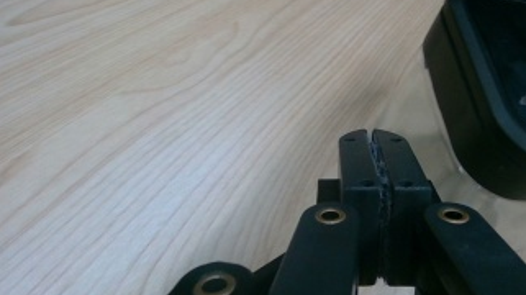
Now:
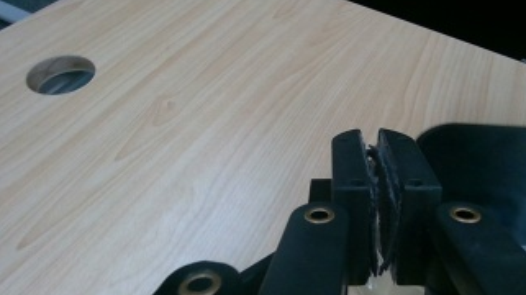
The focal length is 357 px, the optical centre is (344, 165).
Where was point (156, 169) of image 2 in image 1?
out of view
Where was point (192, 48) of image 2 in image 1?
out of view
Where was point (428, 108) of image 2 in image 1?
hidden
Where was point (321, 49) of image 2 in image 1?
out of view
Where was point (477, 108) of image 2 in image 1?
out of view
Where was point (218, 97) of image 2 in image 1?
out of view
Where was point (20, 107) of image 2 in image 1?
out of view
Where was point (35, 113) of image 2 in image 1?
out of view
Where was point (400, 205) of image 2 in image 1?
on the gripper
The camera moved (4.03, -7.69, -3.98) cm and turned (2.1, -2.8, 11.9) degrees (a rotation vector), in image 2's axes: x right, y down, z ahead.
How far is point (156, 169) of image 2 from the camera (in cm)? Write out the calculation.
Match in image 1: out of view, so can't triangulate
Depth: about 25.7 cm
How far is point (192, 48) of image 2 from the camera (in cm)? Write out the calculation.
Match in image 1: out of view, so can't triangulate
Depth: about 33.7 cm
